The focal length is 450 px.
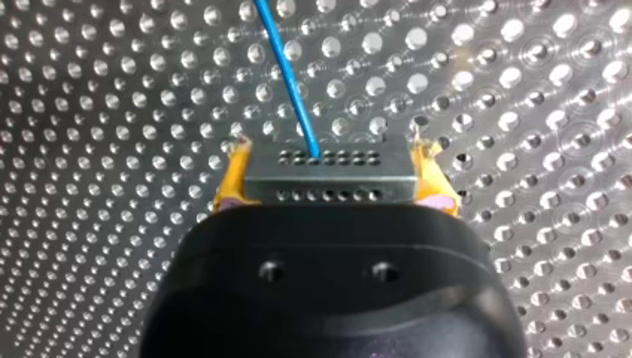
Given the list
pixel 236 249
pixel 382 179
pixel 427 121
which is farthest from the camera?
pixel 427 121

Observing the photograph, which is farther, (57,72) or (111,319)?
(111,319)

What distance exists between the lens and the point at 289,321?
70mm

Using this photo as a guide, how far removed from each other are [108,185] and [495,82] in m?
0.247

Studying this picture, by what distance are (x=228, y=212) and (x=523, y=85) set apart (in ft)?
0.526

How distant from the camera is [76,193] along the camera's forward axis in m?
0.316

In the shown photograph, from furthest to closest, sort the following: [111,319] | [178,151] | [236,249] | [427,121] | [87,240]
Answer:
[111,319] → [87,240] → [178,151] → [427,121] → [236,249]

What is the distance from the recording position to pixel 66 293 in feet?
1.225

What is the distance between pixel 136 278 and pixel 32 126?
0.128 metres

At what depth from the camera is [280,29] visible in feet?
0.719

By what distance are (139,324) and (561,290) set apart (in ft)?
0.999

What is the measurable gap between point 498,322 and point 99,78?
0.857ft

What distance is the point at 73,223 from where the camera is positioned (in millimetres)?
331

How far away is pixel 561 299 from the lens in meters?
0.239

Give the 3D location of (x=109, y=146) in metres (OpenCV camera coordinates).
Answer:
(-0.131, -0.024, 0.287)

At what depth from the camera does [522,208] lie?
0.223 metres

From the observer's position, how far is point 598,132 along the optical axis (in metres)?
0.197

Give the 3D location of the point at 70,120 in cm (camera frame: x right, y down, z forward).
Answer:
(-15.6, -4.1, 28.6)

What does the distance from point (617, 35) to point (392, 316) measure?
0.571 feet

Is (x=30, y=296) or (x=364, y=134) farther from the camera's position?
(x=30, y=296)

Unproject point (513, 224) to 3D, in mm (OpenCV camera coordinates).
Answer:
(101, 21, 228)

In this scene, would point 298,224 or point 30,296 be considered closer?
point 298,224

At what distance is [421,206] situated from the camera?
0.305 ft
